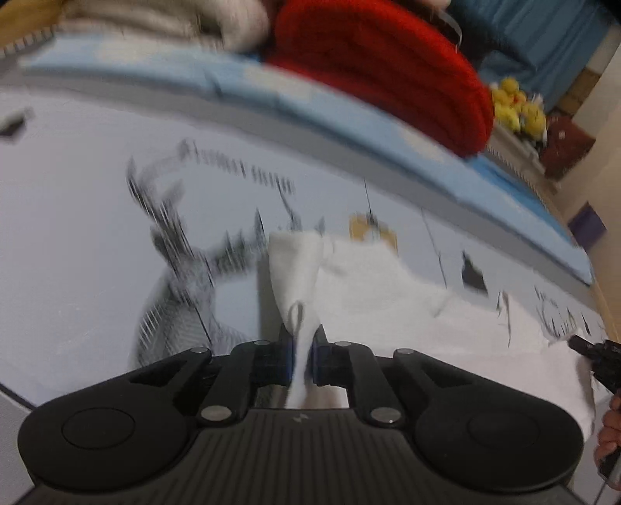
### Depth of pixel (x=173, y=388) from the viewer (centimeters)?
approximately 6.8 cm

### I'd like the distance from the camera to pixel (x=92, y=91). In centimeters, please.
approximately 27.0 cm

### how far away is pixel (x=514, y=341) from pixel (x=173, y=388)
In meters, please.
approximately 0.363 m

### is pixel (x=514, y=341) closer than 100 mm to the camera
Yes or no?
no

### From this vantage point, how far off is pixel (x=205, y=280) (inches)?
approximately 7.6 in

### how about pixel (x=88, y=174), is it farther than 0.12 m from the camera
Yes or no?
yes

